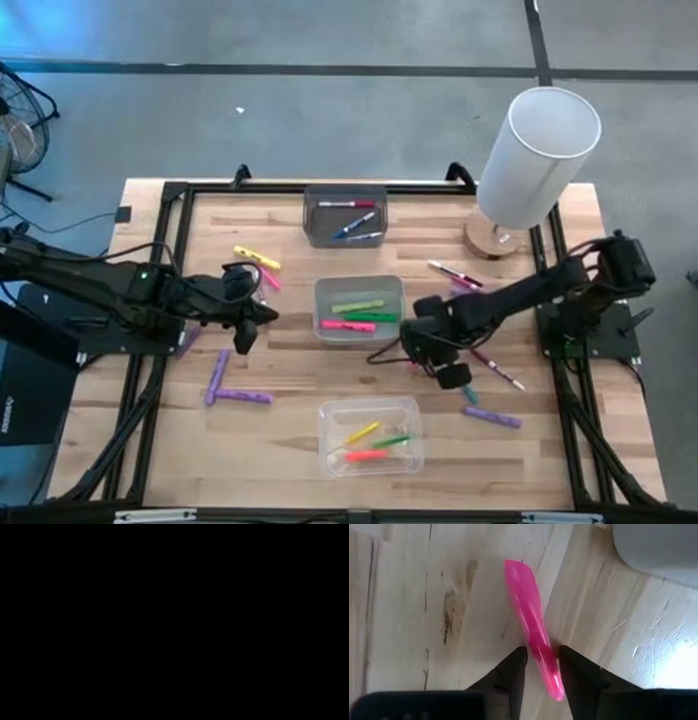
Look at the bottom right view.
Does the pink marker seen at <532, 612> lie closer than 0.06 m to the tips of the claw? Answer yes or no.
Yes
